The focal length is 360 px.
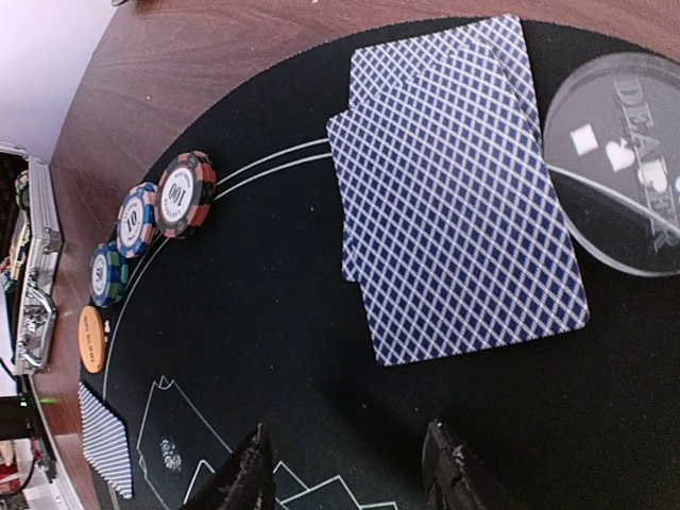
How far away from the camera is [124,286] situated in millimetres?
188

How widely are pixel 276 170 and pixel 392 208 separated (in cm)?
5.2

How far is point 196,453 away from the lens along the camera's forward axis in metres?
0.145

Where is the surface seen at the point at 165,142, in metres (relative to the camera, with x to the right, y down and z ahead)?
(-0.106, -0.064, 0.188)

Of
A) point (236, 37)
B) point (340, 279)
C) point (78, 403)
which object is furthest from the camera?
point (78, 403)

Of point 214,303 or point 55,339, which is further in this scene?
point 55,339

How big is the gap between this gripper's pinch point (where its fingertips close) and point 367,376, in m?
0.022

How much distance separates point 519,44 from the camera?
0.089m

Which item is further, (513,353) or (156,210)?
(156,210)

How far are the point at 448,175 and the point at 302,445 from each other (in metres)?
0.103

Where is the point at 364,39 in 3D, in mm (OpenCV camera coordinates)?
(7, -81, 121)

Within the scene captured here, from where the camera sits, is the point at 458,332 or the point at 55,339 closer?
the point at 458,332

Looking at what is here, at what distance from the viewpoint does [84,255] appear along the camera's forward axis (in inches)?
9.50

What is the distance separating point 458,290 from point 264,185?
8.4 cm

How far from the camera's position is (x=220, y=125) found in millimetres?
157

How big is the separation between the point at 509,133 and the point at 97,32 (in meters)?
0.573

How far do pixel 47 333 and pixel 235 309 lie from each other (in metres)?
0.300

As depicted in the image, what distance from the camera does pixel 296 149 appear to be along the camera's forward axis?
0.130 m

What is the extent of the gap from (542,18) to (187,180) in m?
0.155

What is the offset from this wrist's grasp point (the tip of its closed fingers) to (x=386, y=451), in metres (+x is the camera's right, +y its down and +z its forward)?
(0.011, 0.007, 0.008)

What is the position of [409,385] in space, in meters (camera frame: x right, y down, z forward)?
(0.019, 0.039, 0.099)

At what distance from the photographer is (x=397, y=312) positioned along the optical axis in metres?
0.103

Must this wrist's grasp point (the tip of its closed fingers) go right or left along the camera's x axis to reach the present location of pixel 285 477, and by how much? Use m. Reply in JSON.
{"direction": "left", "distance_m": 0.024}

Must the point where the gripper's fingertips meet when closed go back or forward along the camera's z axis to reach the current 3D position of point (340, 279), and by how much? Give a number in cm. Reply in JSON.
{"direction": "forward", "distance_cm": 2.3}

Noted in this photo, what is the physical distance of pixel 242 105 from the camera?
150mm

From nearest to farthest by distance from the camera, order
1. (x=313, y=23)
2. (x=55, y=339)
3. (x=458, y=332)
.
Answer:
(x=458, y=332), (x=313, y=23), (x=55, y=339)

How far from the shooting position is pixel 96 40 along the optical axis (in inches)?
14.77
